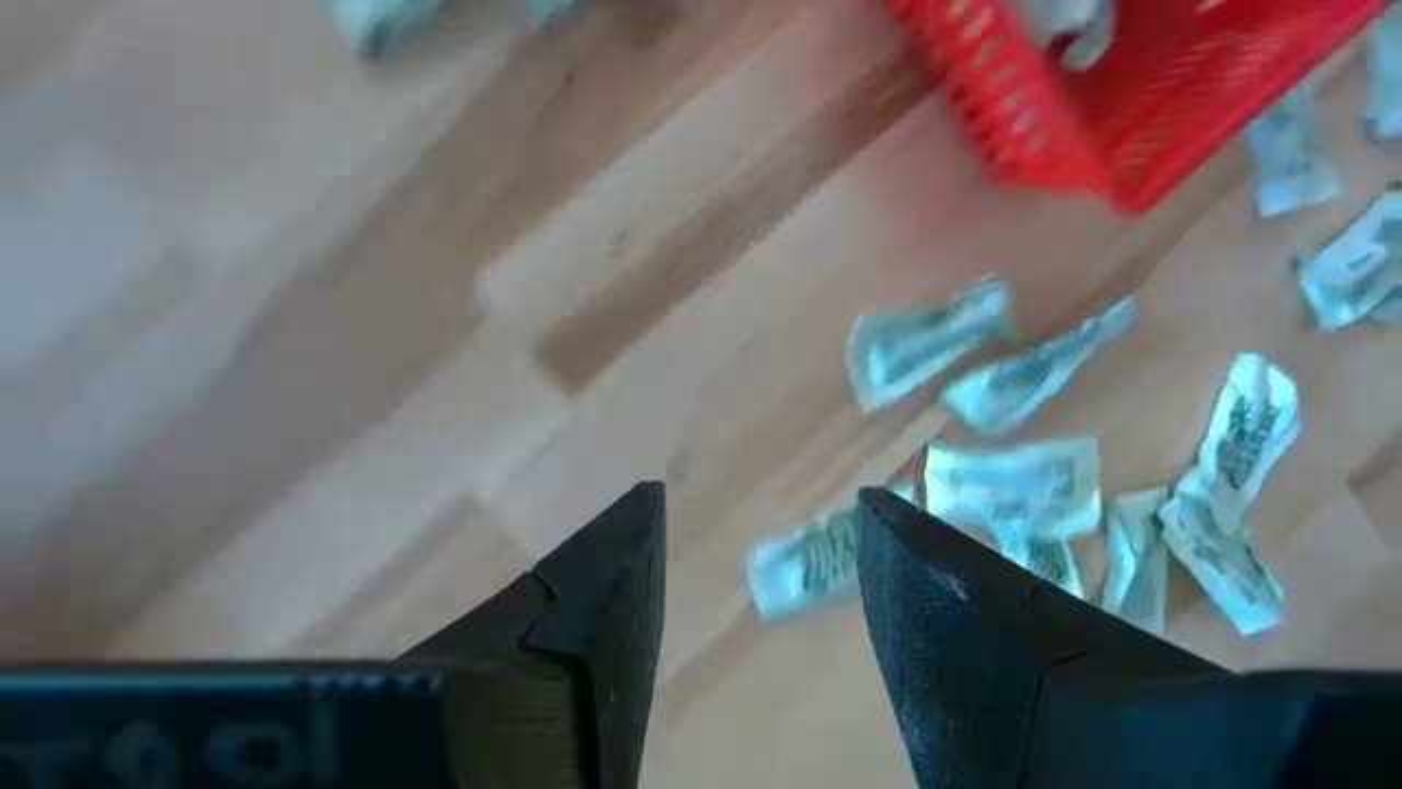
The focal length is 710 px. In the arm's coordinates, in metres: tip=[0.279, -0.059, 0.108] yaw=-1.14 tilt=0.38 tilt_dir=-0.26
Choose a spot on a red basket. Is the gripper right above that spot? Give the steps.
Red basket: pixel (1142, 108)
Where the gripper would land: (651, 443)
Error right in the image ≈ 0.148 m
Error up in the image ≈ 0.102 m
Image right, in the arm's axes = (cos(yaw), sin(yaw)) = (cos(-1.14), sin(-1.14)) = (0.418, -0.909)
Image up, in the arm's axes = (-sin(yaw), cos(yaw)) = (0.909, 0.418)
Move = error right × image right + error up × image up = 0.148 × (0.418, -0.909) + 0.102 × (0.909, 0.418) = (0.155, -0.092) m
Target = tip + move = (0.279, -0.059) + (0.155, -0.092) = (0.434, -0.151) m
Distance to move = √(0.155² + (-0.092)²) = 0.180 m
Lined up (within 0.02 m)? 0.180 ≥ 0.02, so no
